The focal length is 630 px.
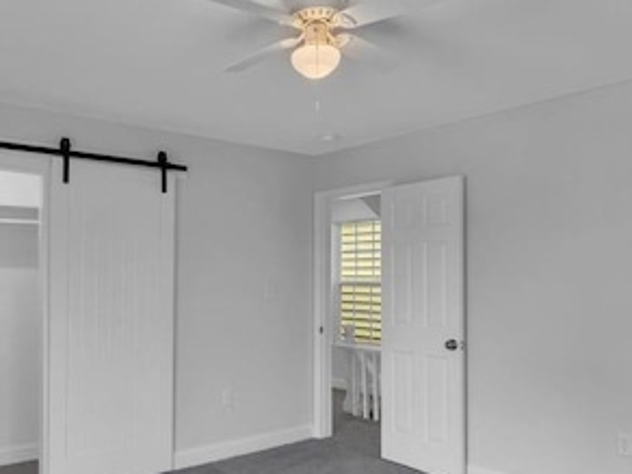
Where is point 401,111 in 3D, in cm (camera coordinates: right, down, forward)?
(51, -78, 415)

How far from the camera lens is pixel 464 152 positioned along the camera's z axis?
4.42 m

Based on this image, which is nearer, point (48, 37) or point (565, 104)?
point (48, 37)

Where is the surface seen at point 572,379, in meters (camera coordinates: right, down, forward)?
(1.43, 0.83, 3.83)

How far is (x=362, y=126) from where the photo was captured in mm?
4490

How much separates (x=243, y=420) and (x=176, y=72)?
2716mm

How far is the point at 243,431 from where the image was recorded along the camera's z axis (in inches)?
186

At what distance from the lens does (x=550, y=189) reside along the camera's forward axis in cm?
399

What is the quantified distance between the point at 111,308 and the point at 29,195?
1150 mm

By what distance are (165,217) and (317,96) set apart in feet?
4.45

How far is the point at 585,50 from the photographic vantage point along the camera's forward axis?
3210mm

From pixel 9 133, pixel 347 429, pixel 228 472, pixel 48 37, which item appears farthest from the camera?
pixel 347 429

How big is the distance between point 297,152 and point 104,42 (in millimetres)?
2554

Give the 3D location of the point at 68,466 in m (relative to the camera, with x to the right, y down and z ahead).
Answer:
(-1.55, 1.43, 3.69)

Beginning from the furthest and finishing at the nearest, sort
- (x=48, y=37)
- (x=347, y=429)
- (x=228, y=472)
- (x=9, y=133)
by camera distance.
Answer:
1. (x=347, y=429)
2. (x=228, y=472)
3. (x=9, y=133)
4. (x=48, y=37)

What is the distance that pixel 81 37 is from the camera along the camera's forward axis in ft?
8.97

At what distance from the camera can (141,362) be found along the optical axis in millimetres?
4103

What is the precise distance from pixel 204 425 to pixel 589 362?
2.52 metres

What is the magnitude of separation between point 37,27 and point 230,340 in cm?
273

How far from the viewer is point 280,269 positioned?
16.6ft

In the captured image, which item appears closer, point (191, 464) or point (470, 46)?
point (470, 46)

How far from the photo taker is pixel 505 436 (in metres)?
4.09
